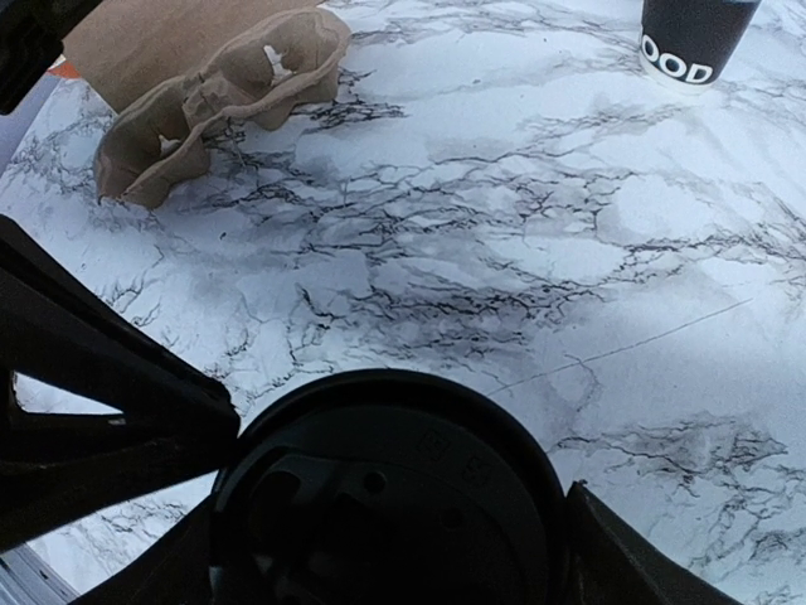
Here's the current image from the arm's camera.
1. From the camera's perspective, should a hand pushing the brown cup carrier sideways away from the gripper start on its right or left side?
right
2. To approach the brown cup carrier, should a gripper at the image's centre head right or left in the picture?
left
